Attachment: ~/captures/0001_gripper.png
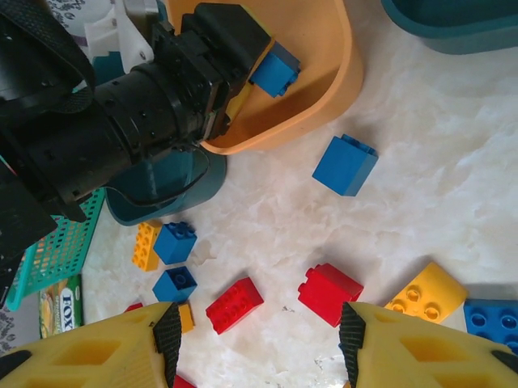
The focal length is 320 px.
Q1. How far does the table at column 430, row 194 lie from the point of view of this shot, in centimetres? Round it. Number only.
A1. 24

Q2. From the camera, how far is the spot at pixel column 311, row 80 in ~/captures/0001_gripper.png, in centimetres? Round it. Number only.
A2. 30

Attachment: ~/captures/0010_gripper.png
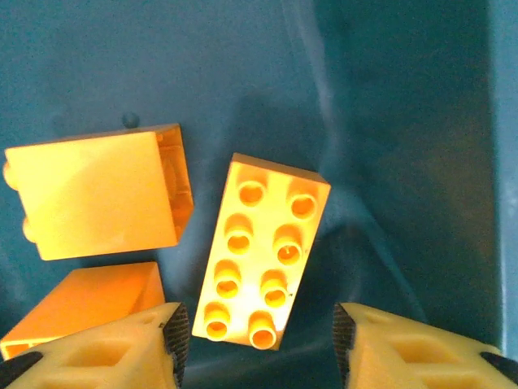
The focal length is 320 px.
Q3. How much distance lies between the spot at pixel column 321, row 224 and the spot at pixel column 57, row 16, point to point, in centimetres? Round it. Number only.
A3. 11

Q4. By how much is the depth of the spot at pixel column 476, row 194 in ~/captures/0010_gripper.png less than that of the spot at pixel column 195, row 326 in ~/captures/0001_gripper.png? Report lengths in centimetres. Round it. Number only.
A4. 33

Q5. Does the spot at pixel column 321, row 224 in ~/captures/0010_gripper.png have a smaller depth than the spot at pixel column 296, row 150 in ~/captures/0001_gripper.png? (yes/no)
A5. Yes.

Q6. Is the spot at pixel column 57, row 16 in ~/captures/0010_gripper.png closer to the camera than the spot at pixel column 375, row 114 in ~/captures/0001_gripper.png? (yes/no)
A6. Yes.

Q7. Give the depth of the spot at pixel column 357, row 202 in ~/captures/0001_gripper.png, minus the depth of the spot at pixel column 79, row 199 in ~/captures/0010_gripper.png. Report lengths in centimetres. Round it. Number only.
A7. 19

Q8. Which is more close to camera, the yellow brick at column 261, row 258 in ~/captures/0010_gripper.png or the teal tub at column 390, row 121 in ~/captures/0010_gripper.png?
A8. teal tub

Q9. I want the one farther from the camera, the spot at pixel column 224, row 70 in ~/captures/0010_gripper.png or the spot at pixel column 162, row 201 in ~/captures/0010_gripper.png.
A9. spot at pixel column 224, row 70 in ~/captures/0010_gripper.png

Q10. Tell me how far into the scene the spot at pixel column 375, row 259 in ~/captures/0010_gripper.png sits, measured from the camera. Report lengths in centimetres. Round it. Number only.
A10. 11

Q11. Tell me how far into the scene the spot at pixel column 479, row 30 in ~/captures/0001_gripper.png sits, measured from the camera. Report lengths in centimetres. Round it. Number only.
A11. 17

